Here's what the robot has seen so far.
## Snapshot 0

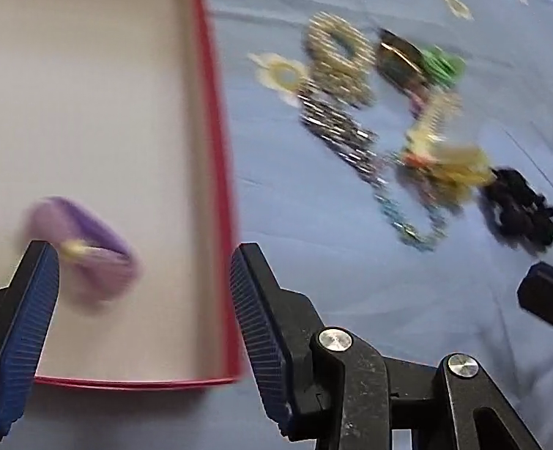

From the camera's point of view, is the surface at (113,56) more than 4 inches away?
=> Yes
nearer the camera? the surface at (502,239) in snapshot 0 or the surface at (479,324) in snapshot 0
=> The surface at (479,324) in snapshot 0
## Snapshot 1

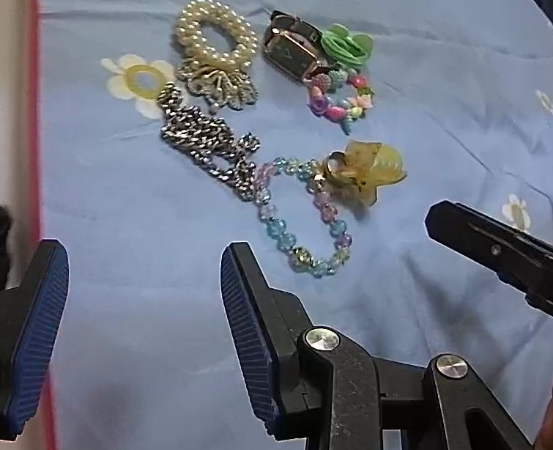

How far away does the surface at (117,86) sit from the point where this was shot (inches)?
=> 8.8 inches
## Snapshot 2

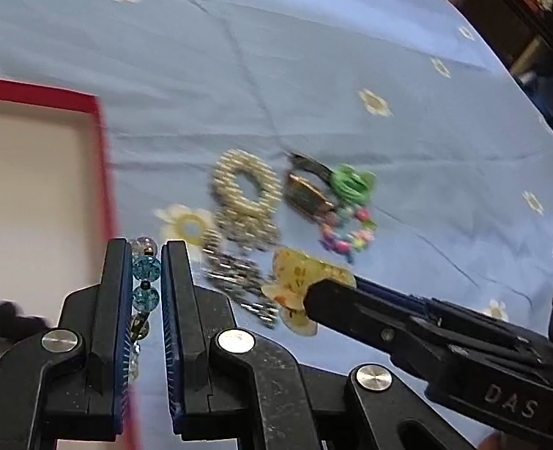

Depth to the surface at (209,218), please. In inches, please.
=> 12.7 inches
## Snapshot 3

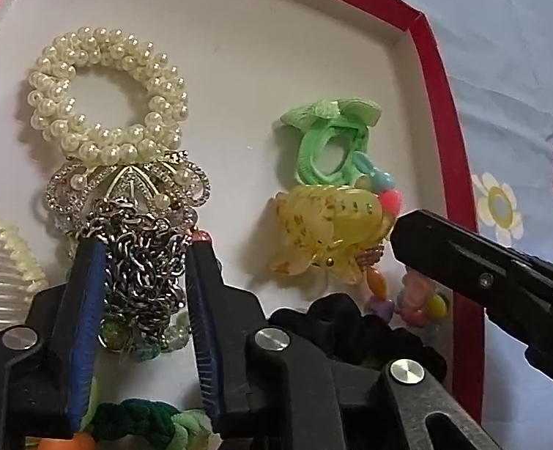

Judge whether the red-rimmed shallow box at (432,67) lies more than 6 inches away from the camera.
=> Yes
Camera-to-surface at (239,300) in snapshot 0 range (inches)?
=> 4.6 inches
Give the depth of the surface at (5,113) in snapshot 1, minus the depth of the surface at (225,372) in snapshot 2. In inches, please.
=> 4.1 inches
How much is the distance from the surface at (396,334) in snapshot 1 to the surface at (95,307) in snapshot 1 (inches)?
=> 6.3 inches
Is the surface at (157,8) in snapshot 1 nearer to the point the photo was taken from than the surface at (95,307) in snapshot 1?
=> No
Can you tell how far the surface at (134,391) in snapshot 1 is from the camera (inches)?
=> 6.5 inches
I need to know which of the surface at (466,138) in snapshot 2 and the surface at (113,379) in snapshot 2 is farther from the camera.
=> The surface at (466,138) in snapshot 2
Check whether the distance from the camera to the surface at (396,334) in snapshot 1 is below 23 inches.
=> Yes
